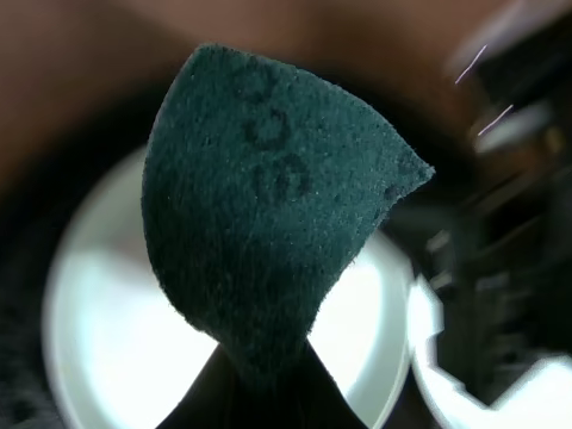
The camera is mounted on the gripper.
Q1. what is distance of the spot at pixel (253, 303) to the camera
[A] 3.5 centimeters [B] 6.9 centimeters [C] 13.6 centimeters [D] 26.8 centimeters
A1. [B]

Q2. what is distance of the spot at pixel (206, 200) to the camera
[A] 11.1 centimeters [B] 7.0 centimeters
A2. [B]

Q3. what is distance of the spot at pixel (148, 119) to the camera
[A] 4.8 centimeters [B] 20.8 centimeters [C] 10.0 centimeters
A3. [B]

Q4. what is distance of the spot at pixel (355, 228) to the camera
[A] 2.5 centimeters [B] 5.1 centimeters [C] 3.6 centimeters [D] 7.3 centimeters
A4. [D]

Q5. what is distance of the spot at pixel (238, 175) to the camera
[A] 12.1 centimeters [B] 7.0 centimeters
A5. [B]

